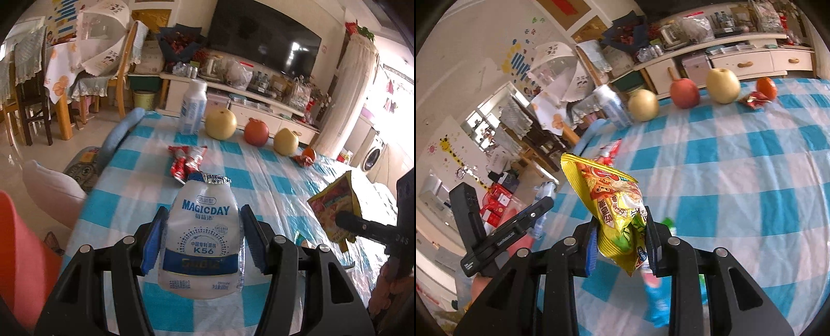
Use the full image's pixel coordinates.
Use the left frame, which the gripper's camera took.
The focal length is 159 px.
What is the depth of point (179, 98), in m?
1.268
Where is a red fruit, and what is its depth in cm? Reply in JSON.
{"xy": [257, 133], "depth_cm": 40.6}
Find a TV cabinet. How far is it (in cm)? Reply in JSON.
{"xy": [258, 103], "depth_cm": 139.3}
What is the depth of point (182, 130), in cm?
38.3
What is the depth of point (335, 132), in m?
1.349
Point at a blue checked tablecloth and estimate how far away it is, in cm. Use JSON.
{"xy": [261, 178], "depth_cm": 32.1}
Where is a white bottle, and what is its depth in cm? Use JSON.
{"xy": [194, 109], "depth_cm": 34.8}
